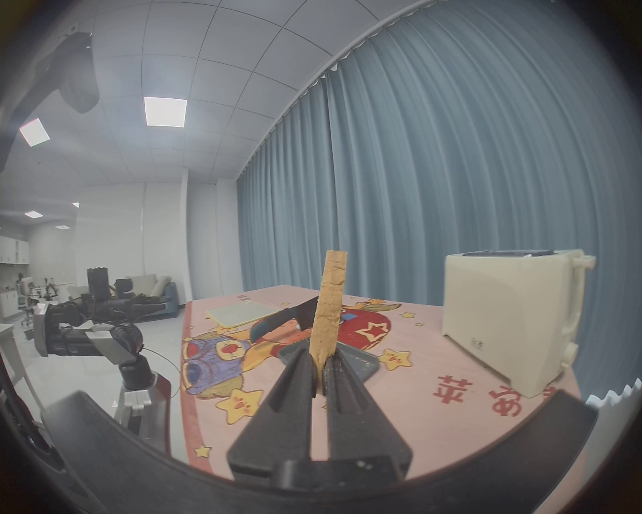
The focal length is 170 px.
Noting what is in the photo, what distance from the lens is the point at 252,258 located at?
308.1 cm

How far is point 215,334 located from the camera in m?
0.385

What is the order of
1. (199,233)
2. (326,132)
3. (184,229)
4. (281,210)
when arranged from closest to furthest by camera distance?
(326,132) < (281,210) < (184,229) < (199,233)

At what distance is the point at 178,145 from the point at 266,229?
211.3cm

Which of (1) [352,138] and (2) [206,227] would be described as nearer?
(1) [352,138]

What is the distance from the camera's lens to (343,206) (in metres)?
1.306

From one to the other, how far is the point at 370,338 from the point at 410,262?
2.615ft

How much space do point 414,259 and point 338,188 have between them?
0.783 metres

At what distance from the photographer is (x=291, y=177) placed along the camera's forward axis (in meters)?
1.848

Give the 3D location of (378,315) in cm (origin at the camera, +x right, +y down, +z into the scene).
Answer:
(16.0, 16.3, 45.6)

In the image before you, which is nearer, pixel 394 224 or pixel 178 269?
pixel 394 224

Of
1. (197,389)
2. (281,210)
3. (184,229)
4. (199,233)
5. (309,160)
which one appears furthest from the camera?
(199,233)

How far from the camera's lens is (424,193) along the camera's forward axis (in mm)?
859

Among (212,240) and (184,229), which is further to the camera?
(212,240)

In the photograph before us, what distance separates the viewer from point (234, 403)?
0.554 feet

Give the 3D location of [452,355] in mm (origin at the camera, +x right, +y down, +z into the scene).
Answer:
(217, 162, 218)

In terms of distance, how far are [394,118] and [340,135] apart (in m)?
0.493

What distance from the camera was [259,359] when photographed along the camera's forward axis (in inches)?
10.94

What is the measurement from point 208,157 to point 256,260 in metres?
2.144

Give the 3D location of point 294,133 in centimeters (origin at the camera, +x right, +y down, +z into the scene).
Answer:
(-31.0, -146.0, 178.1)

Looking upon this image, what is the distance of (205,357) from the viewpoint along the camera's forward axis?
0.270 metres

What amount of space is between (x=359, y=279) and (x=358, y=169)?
82.2cm

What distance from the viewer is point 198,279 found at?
330.5cm
